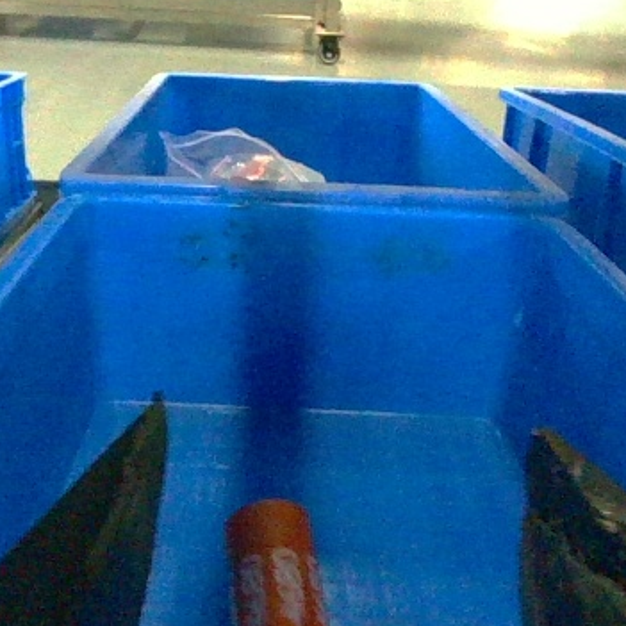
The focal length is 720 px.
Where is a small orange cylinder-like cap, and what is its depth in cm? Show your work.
Location: (279, 593)
Opposite edges: (234, 598), (323, 592)
Size in pixels = √((323 - 234)² + (598 - 592)²) = 89 px
Physical size ≈ 4.2 cm
Distance from the camera = focal length × physical size / size in pixels = 720 × 4.2 / 89 = 34.0 cm
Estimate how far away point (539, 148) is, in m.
0.780
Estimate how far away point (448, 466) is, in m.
0.468
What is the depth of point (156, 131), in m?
0.773
